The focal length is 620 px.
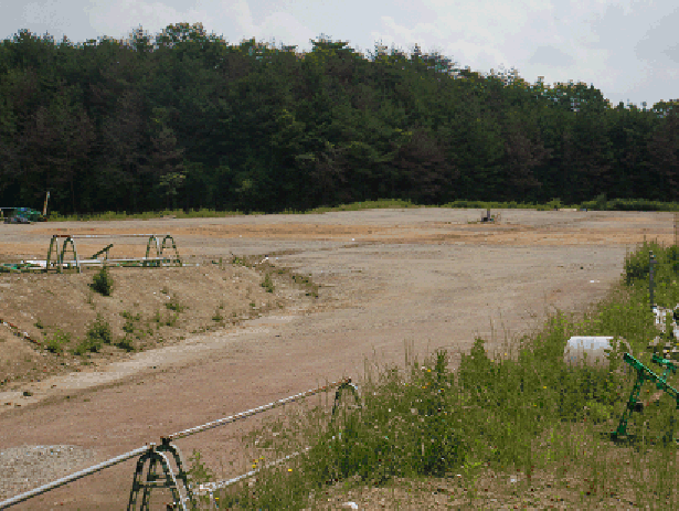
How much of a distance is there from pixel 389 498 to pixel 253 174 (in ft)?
232

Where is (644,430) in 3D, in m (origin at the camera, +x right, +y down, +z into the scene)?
(3.13, 1.80, 6.33)

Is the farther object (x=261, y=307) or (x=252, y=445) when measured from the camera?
(x=261, y=307)

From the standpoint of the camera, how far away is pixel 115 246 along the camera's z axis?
2861 centimetres

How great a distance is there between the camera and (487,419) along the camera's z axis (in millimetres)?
6668

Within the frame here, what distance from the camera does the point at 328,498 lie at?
5.40 meters

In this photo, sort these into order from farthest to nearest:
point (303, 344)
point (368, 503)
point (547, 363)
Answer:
point (303, 344)
point (547, 363)
point (368, 503)

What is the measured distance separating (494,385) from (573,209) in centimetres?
6094

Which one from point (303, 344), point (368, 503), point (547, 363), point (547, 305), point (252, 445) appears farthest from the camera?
point (547, 305)

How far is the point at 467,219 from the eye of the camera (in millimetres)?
49062

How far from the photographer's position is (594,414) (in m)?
7.16

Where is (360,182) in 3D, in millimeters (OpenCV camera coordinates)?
(2658, -9233, 78125)

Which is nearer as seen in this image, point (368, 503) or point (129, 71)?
point (368, 503)

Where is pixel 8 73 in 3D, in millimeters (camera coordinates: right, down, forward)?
(-41801, -22991, 77812)

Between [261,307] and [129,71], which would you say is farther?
[129,71]

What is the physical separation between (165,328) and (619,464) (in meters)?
11.0

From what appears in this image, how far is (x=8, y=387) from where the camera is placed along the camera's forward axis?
9953 millimetres

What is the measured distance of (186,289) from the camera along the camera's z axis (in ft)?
54.9

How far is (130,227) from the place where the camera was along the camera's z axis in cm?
4038

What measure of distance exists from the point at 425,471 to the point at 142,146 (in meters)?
72.5

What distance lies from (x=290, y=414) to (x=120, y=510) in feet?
8.33

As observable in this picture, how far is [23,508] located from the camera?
585cm

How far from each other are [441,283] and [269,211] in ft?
179
